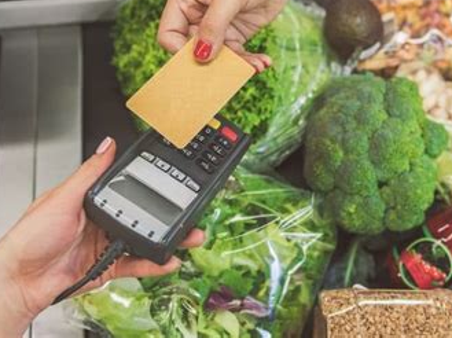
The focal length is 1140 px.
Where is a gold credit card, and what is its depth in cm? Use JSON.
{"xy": [188, 92], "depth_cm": 88.8}
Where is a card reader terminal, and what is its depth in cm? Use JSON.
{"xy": [164, 188], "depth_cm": 90.1}
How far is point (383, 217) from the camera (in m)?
1.069
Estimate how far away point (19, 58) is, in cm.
117.3
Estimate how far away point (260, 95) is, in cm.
110.4
